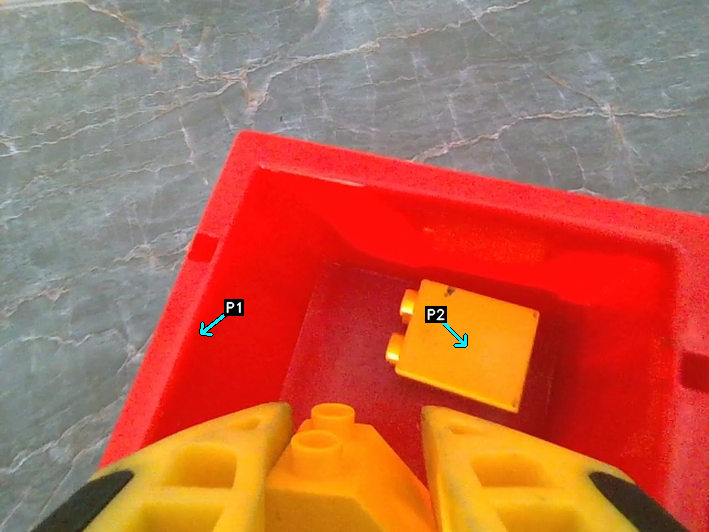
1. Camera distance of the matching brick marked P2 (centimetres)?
13.5 cm.
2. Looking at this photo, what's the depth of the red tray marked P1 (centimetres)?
10.5 cm.
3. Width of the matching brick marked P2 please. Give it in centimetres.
3.8 cm.
